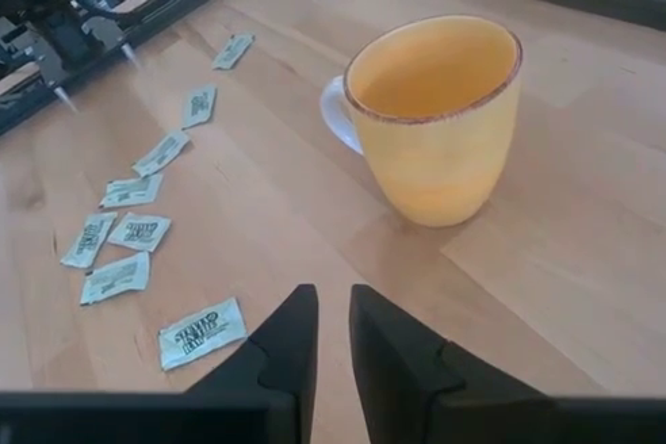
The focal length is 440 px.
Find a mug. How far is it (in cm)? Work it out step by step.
Position in the image: (427, 88)
Opposite edges: (375, 41), (502, 168)
Size in the image = √((502 - 375)² + (168 - 41)²) = 180 px
Physical size ≈ 10.1 cm
Distance = focal length · physical size / size in the image = 440 · 10.1 / 180 = 24.7 cm
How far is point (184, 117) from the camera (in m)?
0.463
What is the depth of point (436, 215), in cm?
27.2
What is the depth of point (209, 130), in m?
0.436
